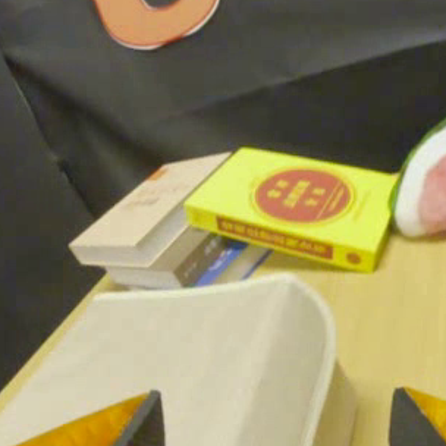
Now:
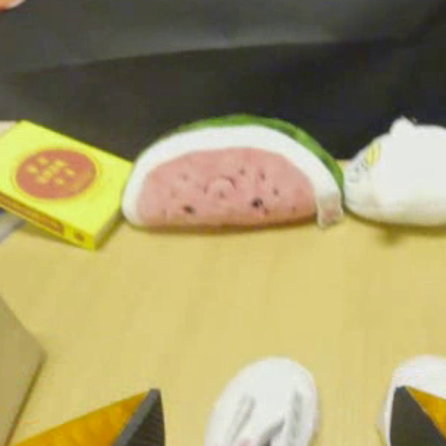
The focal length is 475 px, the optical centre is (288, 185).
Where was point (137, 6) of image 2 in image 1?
[333, 12]
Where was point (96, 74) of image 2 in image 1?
[308, 88]
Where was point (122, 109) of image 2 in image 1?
[345, 122]
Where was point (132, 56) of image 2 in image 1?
[347, 62]
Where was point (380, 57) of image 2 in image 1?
out of view
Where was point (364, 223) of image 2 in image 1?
out of view
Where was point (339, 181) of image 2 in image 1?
out of view
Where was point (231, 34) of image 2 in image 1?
out of view
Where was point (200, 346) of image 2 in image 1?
out of view
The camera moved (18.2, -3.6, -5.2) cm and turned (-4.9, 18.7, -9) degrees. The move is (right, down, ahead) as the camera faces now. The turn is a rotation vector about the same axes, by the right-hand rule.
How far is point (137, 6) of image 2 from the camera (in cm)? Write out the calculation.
In image 1: (333, 12)
Lens distortion: too large to triangulate
Estimated depth ≈ 77.7 cm
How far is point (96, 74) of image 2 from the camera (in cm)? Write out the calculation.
In image 1: (308, 88)
Lens distortion: too large to triangulate
Estimated depth ≈ 84.9 cm
